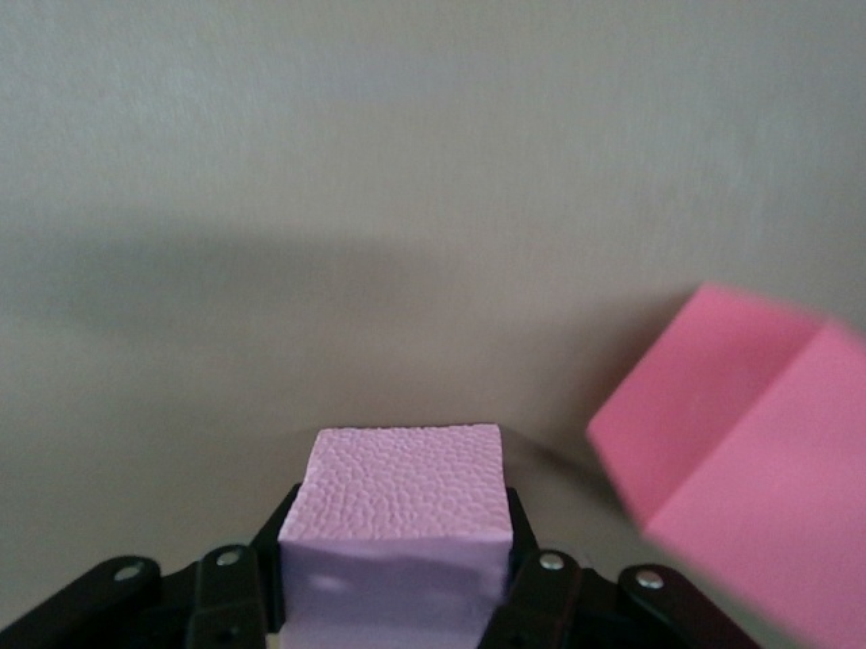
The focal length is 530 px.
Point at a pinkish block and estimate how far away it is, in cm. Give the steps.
Location: (395, 534)
Edge pixels: (279, 541), (510, 535)
Size in pixels = √((510 - 279)² + (541 - 535)²) = 231 px
True size ≈ 5.5 cm
Distance = focal length × true size / size in pixels = 530 × 5.5 / 231 = 12.6 cm
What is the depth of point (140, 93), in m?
0.154
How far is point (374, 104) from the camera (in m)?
0.152
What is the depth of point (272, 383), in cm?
17.1
